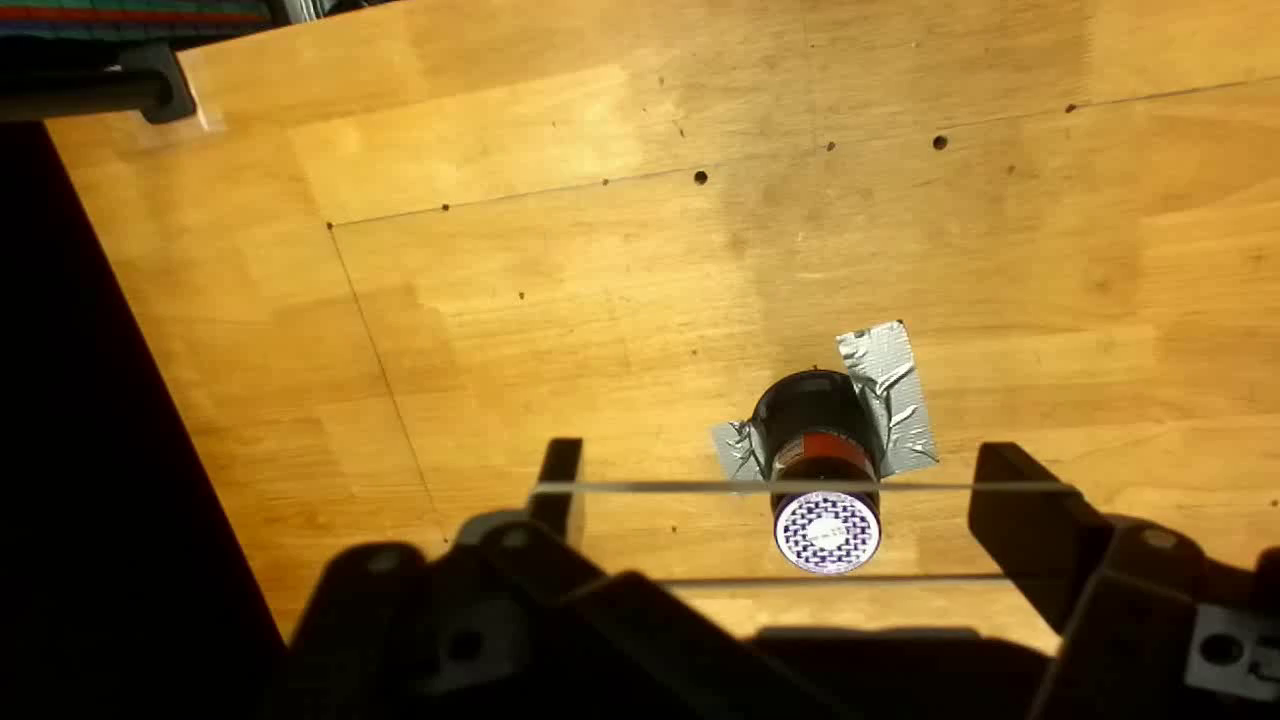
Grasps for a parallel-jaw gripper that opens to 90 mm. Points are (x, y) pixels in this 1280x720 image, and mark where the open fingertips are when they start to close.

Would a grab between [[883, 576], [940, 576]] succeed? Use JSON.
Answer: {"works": false, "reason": "finger_hits_object"}

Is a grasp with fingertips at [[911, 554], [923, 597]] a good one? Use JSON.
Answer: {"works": true}

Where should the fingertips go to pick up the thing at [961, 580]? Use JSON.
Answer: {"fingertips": [[920, 552], [944, 604]]}

